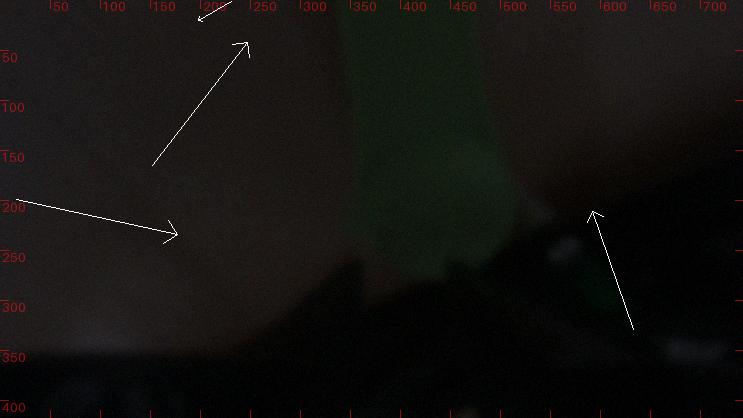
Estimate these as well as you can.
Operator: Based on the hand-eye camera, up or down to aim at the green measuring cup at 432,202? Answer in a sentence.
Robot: The answer is up.
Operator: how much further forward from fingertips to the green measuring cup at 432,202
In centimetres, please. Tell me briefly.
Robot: 1.7 cm or so.
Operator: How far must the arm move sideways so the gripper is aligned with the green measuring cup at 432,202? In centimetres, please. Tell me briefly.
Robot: Looks like 0.9 cm to the right.
